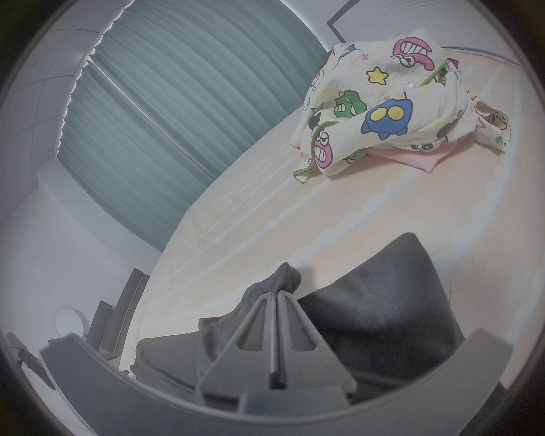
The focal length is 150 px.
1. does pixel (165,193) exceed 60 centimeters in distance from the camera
Yes
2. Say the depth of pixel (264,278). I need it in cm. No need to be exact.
16 centimeters
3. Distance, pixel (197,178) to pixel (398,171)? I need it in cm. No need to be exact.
167 centimeters
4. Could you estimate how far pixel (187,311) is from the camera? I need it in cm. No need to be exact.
21 centimeters
